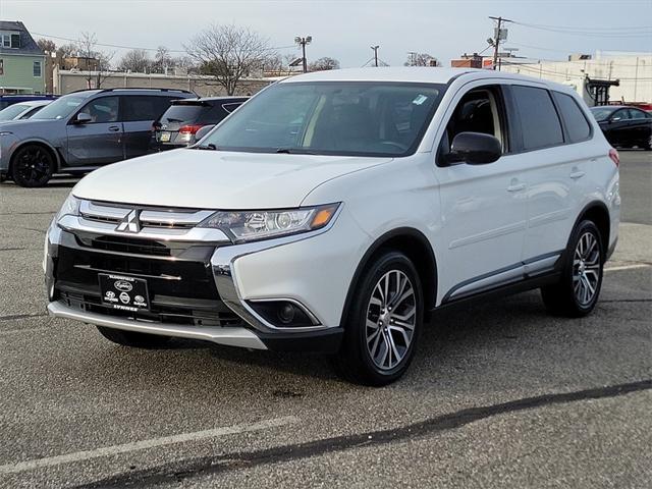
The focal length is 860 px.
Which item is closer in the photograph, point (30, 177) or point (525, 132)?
point (525, 132)

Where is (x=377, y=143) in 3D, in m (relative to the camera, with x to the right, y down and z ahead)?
(0.32, -0.62, 5.27)

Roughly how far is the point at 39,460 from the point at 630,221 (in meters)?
11.0

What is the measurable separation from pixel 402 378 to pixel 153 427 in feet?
5.04

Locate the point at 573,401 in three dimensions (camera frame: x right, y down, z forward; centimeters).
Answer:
(135, 86, 468)

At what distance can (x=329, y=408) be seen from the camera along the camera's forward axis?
4.45 meters

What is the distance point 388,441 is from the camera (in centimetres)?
404

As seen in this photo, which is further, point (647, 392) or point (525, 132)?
point (525, 132)

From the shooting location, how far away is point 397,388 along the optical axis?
15.7 feet

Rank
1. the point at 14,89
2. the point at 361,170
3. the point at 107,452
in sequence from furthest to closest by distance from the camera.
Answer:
the point at 14,89 → the point at 361,170 → the point at 107,452

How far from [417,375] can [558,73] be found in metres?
79.2

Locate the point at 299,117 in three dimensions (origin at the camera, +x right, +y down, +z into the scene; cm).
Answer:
(-18, -85, 573)

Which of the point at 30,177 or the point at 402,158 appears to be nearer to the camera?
the point at 402,158

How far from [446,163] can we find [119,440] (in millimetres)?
2526

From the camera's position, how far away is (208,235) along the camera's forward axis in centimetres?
417

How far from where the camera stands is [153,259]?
4281 millimetres

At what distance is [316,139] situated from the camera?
545cm

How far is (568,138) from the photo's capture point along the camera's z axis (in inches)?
263

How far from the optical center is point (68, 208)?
15.5ft

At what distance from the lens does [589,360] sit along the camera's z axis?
18.1 feet

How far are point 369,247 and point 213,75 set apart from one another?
59.1m

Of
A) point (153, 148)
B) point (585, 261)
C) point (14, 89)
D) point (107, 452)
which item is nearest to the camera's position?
point (107, 452)

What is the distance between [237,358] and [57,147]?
11784 mm
